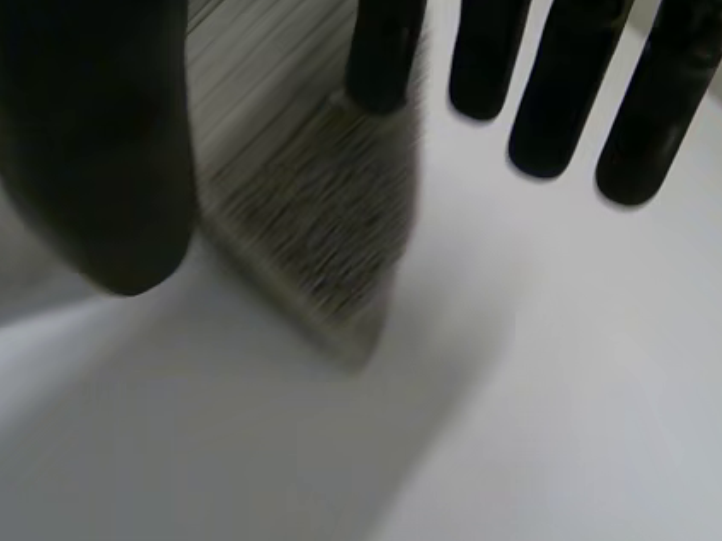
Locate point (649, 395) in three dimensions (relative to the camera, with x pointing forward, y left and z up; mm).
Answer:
(267, -117, -50)

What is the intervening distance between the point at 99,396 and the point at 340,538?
67 mm

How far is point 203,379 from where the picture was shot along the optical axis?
6.99 inches

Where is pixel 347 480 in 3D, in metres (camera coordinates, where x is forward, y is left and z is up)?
(0.180, 0.003, -0.055)

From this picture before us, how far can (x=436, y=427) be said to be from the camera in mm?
205

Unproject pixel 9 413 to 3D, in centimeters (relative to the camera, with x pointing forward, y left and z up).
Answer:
(14.7, 7.4, -3.0)

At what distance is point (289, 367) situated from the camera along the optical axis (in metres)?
0.193

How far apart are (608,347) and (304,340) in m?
0.140

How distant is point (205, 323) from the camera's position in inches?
7.43

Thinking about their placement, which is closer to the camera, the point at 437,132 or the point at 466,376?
the point at 466,376

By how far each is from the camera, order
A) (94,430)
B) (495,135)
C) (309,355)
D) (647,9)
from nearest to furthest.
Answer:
(94,430), (309,355), (495,135), (647,9)

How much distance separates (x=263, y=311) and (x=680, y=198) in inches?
12.61

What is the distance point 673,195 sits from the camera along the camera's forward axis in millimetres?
412

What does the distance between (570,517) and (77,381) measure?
0.149 meters

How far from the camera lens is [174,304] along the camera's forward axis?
187 mm

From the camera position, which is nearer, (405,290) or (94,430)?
(94,430)

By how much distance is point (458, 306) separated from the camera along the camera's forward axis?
24.4cm

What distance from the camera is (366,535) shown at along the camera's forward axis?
0.174m

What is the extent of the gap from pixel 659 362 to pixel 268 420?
7.35 inches

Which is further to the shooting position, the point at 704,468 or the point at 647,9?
the point at 647,9

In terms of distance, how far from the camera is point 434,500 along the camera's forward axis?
7.43 inches

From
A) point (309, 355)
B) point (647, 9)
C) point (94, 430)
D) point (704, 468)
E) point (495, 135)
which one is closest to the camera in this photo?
point (94, 430)

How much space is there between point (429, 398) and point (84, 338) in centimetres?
10.1
